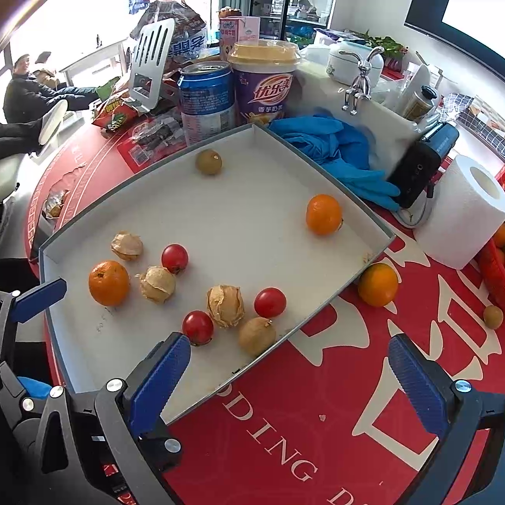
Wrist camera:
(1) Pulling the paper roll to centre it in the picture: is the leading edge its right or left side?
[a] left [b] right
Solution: [a] left
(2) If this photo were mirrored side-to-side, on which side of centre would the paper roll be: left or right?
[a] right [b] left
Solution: [b] left
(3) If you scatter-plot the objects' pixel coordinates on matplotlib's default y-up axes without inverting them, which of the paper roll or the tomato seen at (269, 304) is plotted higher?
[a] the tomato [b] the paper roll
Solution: [a] the tomato
